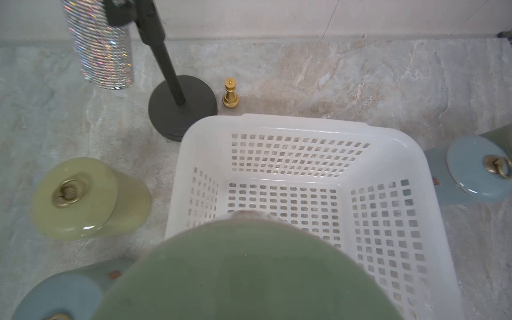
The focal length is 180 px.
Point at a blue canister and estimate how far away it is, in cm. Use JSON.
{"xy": [66, 297], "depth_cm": 15.4}
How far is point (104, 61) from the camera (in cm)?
14.2
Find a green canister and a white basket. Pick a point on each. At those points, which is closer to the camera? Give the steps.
Green canister: at (89, 201), depth ≈ 17.3 cm
White basket: at (340, 177), depth ≈ 27.3 cm
Depths: 17.3 < 27.3
Answer: green canister
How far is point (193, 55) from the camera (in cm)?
33.0
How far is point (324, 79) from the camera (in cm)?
33.3
